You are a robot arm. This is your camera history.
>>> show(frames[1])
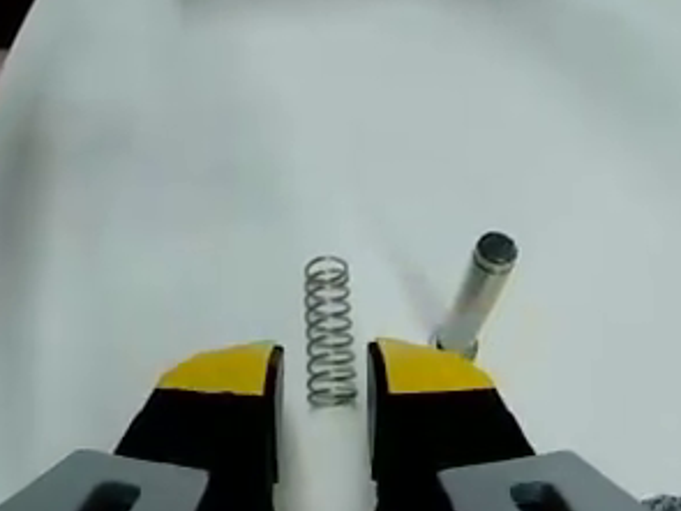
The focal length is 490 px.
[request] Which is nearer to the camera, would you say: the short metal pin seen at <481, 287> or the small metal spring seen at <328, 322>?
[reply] The short metal pin.
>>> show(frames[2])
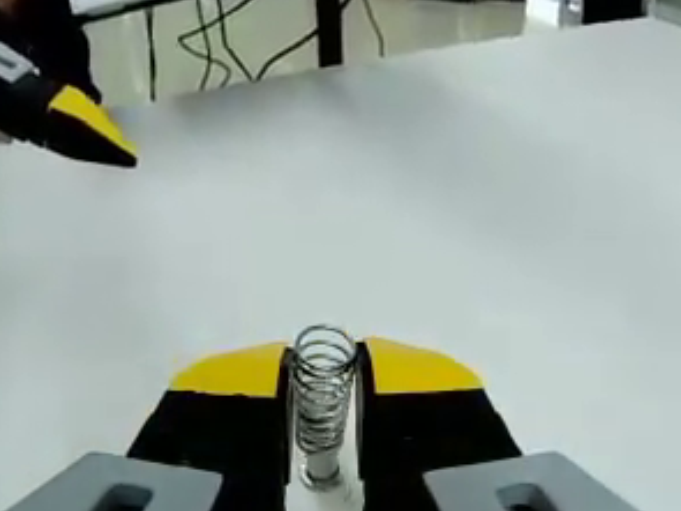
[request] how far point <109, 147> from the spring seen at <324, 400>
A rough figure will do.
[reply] 0.14 m.
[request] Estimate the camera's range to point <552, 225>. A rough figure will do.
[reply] 0.29 m.
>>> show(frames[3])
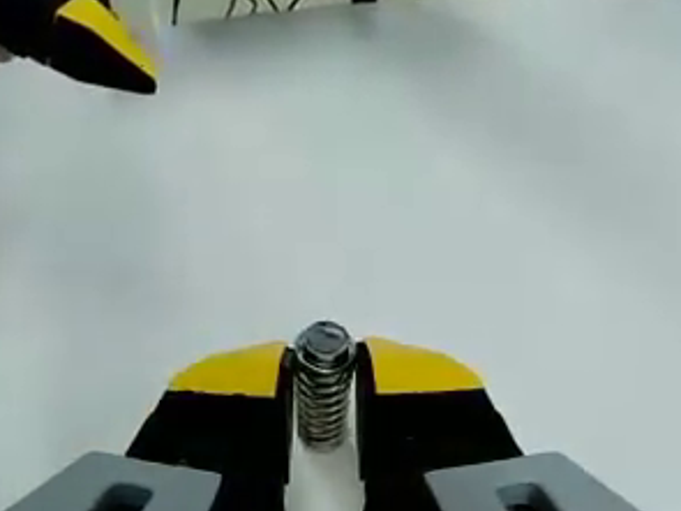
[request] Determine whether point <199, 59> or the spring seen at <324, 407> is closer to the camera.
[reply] The spring seen at <324, 407>.
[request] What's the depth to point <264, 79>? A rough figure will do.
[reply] 0.34 m.
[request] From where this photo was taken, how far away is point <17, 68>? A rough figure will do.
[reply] 0.35 m.
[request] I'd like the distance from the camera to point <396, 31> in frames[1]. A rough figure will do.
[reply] 0.30 m.
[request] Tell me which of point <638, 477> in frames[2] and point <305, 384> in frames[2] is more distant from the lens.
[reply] Point <638, 477> in frames[2].
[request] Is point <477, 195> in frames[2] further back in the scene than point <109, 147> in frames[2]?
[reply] Yep.
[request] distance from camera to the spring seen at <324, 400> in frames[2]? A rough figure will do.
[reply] 0.13 m.
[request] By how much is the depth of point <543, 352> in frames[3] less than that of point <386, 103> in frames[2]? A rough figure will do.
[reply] 0.27 m.
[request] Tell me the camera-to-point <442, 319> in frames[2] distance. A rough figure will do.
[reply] 0.24 m.
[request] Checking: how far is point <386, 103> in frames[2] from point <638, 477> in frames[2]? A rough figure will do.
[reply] 0.39 m.
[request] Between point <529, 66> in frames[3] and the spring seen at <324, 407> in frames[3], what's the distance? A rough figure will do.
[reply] 0.36 m.
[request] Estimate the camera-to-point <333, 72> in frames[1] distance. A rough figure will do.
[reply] 0.27 m.
